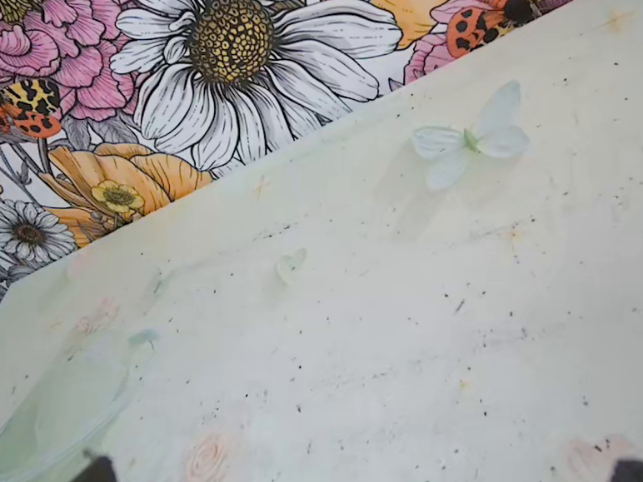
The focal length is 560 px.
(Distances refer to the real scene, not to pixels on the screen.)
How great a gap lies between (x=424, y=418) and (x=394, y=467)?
0.03 meters

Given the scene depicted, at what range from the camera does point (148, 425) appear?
1.687 feet

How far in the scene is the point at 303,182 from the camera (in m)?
0.57

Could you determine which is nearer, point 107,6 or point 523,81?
point 523,81

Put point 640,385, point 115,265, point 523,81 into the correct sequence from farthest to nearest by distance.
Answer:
point 115,265
point 523,81
point 640,385

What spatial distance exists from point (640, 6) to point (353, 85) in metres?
0.28

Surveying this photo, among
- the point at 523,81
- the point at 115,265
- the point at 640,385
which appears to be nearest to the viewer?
the point at 640,385

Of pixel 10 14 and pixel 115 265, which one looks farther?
pixel 115 265

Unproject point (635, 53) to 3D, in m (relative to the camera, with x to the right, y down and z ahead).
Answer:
(0.234, -0.130, 0.388)

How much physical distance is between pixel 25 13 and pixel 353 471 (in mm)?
503

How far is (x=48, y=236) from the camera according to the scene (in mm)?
823

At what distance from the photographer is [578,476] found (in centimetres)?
28.0

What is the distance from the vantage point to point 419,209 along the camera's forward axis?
0.45 meters

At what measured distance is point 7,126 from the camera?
26.50 inches

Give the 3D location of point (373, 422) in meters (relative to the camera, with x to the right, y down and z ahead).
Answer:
(0.035, 0.106, 0.371)

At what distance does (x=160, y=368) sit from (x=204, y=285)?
0.08 metres

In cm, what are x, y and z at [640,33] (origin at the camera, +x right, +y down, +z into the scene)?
(24.3, -14.7, 39.5)

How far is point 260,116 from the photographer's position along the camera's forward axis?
623mm

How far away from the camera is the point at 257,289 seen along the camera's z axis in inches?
20.60

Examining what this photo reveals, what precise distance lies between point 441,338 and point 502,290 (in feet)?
0.16

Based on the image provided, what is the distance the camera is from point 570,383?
30.3cm

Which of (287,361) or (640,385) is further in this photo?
(287,361)

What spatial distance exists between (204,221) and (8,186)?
290mm
